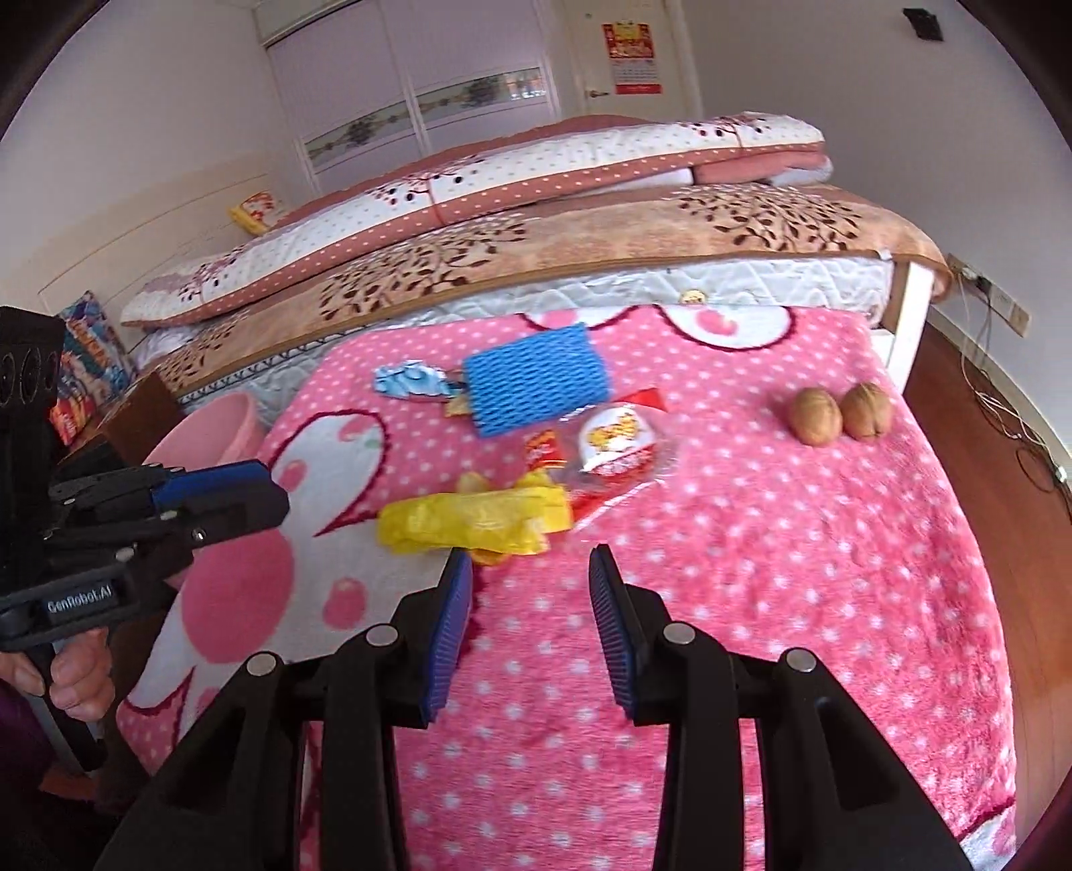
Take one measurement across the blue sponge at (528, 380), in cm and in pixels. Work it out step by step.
Actual size ≈ 9.0 cm
Endpoints: (469, 399), (600, 358)
Size in the image = sqrt((600 - 469)^2 + (399 - 358)^2) = 137 px
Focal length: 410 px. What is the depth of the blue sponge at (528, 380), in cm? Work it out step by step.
Distance from the camera = focal length * actual size / size in the image = 410 * 9.0 / 137 = 26.9 cm
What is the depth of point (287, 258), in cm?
69.3
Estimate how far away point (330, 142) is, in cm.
193.9
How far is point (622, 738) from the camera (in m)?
0.129
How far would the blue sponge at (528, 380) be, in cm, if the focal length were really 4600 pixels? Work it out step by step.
Distance from the camera = focal length * actual size / size in the image = 4600 * 9.0 / 137 = 302.2 cm
